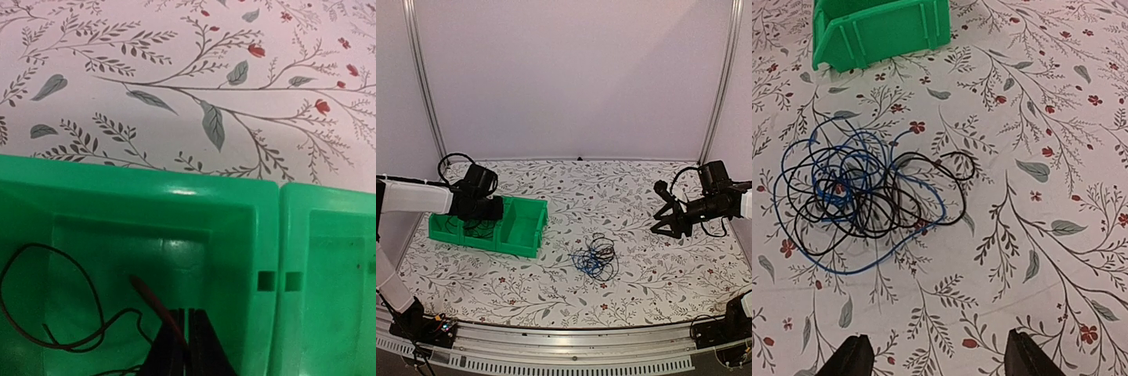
[request] closest to cam between point [976, 18] and point [1112, 121]?
[reply] Looks like point [1112, 121].
[request] closest to cam between point [949, 333] and point [794, 129]?
[reply] Looks like point [949, 333].
[request] closest to cam between the green bin at [880, 15] and point [941, 342]?
[reply] Looks like point [941, 342].
[request] Distance from point [794, 129] to the green bin at [880, 15] in centimeters?
[reply] The distance is about 15.7 cm.
